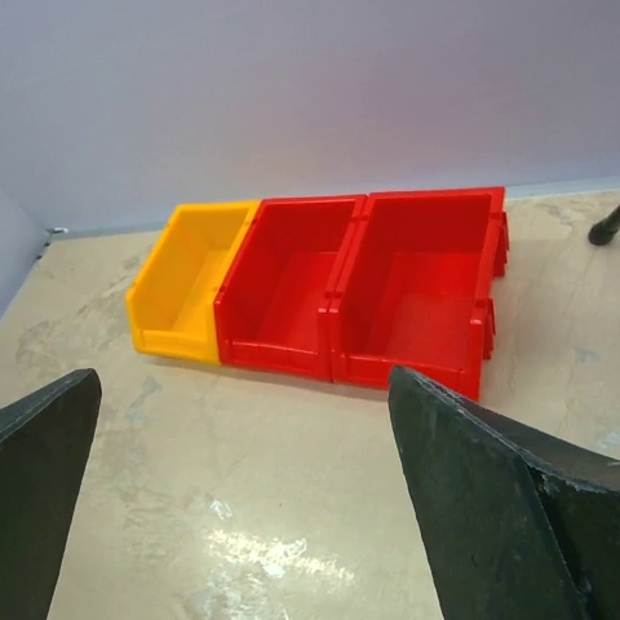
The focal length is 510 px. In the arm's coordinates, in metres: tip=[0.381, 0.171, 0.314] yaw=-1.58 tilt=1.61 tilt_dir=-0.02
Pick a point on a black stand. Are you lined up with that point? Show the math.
Black stand: at (603, 231)
Where the gripper would land if lowered straight down: (428, 602)
Gap right in the picture ≈ 0.214 m
Gap up in the picture ≈ 0.256 m
Picture right, in the arm's axes = (cos(yaw), sin(yaw)) = (cos(-1.58), sin(-1.58)) = (-0.009, -1.000)
Picture up, in the arm's axes = (-sin(yaw), cos(yaw)) = (1.000, -0.009)
Move = gap right × picture right + gap up × picture up = 0.214 × (-0.009, -1.000) + 0.256 × (1.000, -0.009) = (0.254, -0.216) m
Goal = tip + move = (0.381, 0.171) + (0.254, -0.216) = (0.635, -0.045) m
Distance to move = √(0.254² + (-0.216)²) = 0.333 m
Lined up (within 0.02 m)? 0.333 ≥ 0.02, so no
